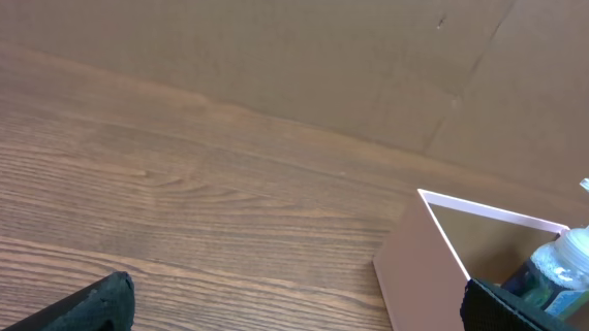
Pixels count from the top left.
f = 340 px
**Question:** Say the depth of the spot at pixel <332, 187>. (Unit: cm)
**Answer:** about 48 centimetres

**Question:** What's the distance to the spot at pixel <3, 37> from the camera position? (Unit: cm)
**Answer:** about 53 centimetres

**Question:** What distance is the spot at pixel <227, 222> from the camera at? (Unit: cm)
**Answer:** about 35 centimetres

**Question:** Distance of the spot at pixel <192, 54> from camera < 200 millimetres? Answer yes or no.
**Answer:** no

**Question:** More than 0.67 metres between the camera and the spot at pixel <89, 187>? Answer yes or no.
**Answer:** no

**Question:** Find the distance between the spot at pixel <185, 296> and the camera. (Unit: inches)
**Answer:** about 11 inches

